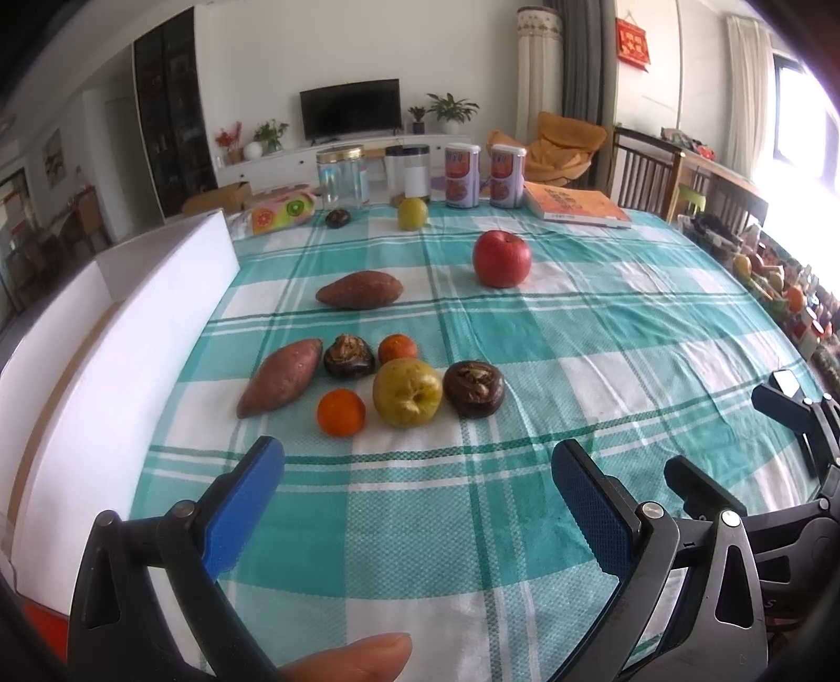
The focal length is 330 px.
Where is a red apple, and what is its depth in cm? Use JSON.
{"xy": [500, 254], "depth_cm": 32.2}
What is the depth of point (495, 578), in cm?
14.5
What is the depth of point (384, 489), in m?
0.192
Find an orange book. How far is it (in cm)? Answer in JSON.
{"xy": [558, 204], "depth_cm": 51.8}
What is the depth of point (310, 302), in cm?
35.2
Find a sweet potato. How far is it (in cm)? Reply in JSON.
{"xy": [284, 375], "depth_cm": 23.1}
